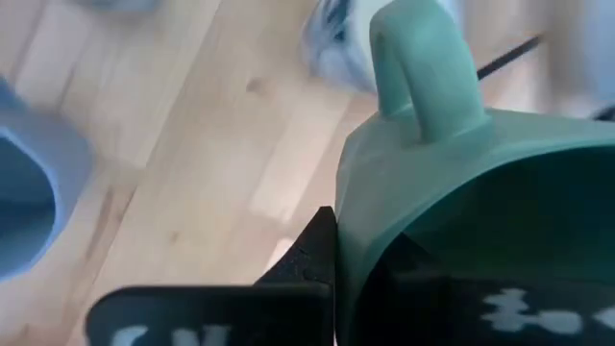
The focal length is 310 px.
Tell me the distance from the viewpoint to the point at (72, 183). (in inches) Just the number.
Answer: 7.1
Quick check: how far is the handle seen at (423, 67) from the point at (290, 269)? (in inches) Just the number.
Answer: 2.2
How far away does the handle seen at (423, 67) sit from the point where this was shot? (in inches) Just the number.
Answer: 2.9
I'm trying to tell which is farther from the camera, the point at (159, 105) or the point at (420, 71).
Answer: point at (159, 105)
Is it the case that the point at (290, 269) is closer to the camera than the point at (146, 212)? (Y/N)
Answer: Y.
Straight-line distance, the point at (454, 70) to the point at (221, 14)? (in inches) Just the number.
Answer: 8.4
